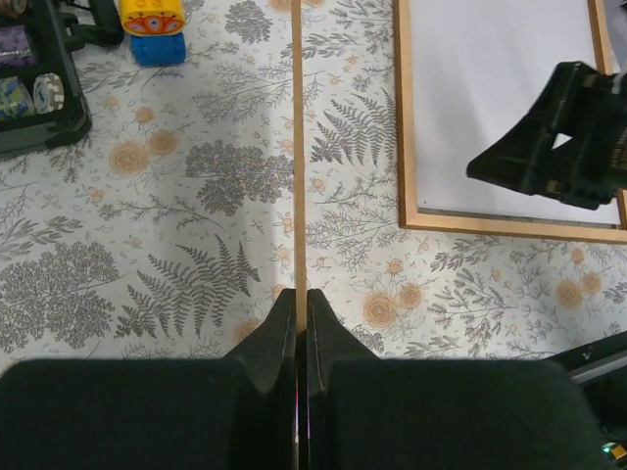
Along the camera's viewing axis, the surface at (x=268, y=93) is 51.3 centimeters out.
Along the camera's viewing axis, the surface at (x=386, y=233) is 50.4 centimeters out.
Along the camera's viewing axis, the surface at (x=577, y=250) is 55.8 centimeters out.
